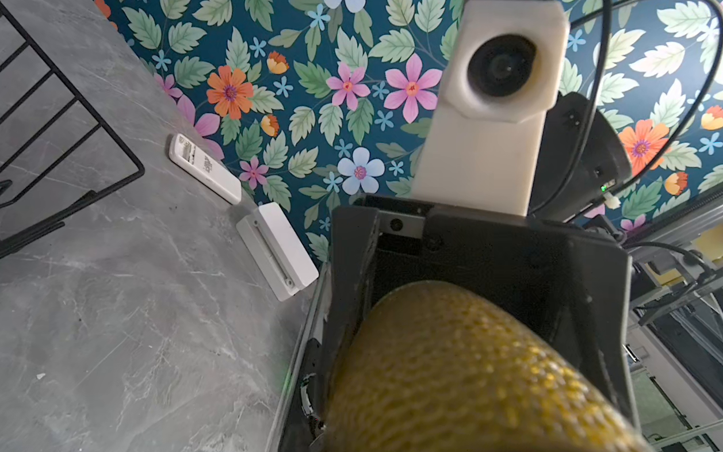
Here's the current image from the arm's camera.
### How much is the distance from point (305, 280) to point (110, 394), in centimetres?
roughly 32.3 centimetres

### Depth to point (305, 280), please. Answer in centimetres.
roughly 60.5 centimetres

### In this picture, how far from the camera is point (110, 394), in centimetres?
roughly 31.3 centimetres

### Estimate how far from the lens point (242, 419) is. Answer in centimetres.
roughly 42.2 centimetres

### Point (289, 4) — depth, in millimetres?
roughly 631 millimetres

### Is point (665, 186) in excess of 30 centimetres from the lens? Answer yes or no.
yes

